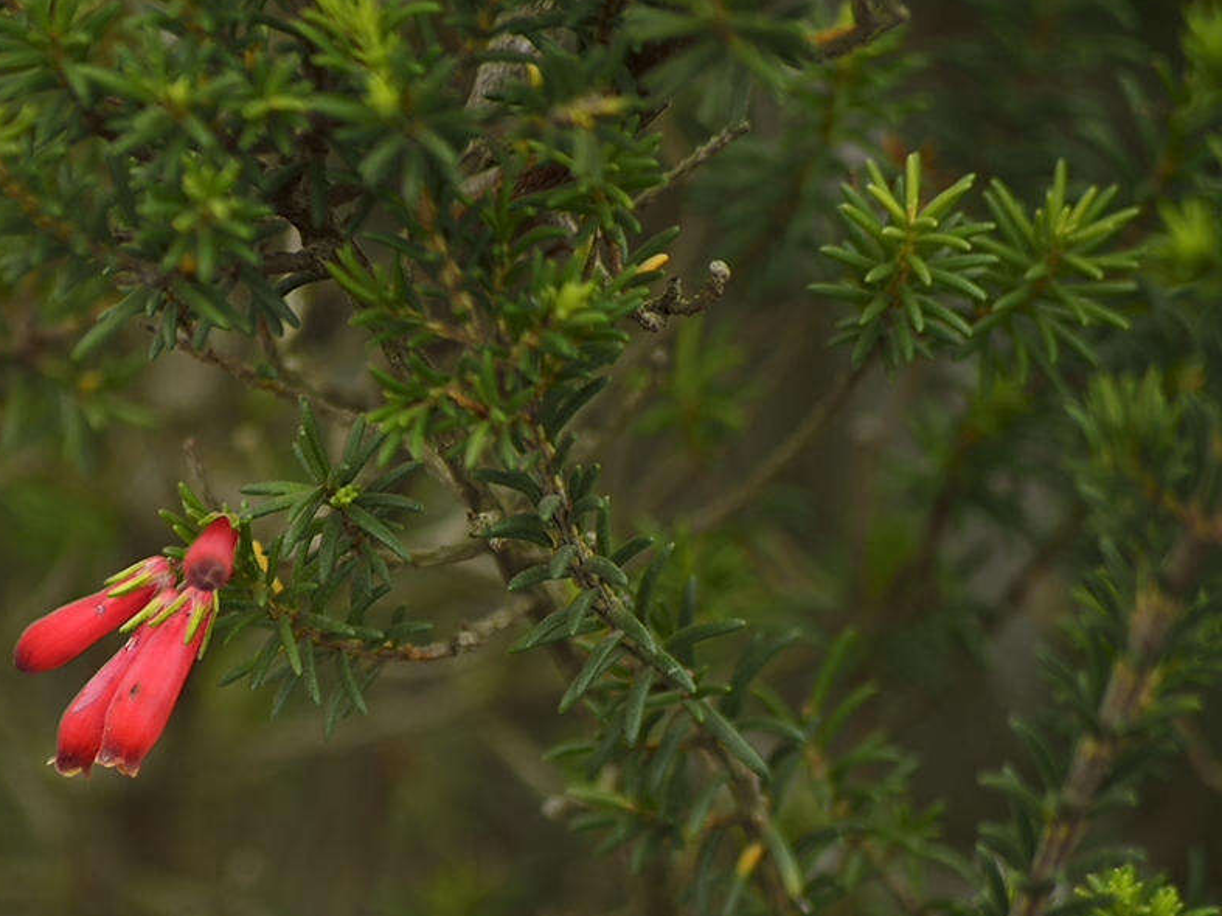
From the viewpoint of this photo, the red tubular flower at <154, 677> is 19.3 centimetres away.
The overall length of the red tubular flower at <154, 677> works out to 1.8 centimetres.
The true width of the red tubular flower at <154, 677> is 0.5 centimetres.
